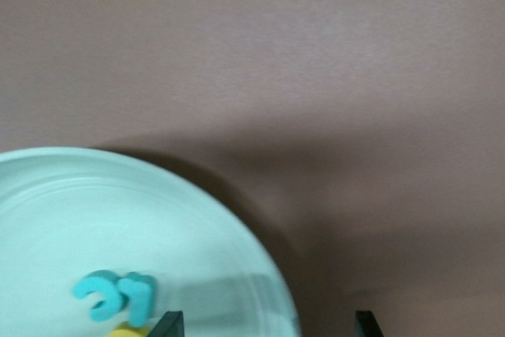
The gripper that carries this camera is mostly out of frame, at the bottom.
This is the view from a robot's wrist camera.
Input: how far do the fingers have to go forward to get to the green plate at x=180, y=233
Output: 6mm
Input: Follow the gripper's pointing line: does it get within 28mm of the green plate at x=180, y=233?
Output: no
